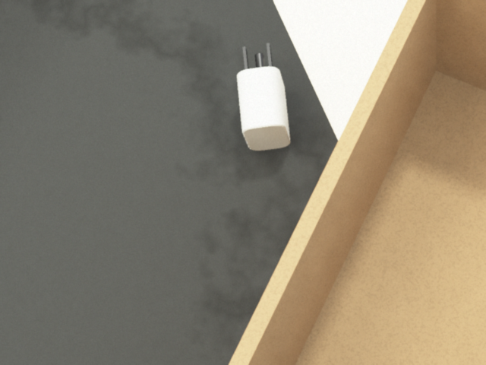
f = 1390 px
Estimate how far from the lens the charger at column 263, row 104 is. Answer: 70.9 cm
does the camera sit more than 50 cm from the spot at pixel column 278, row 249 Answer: yes
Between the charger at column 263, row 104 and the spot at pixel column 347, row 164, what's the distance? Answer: 10.7 cm
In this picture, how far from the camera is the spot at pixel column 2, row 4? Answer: 78.7 cm
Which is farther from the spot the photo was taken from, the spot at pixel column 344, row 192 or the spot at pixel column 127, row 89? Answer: the spot at pixel column 127, row 89
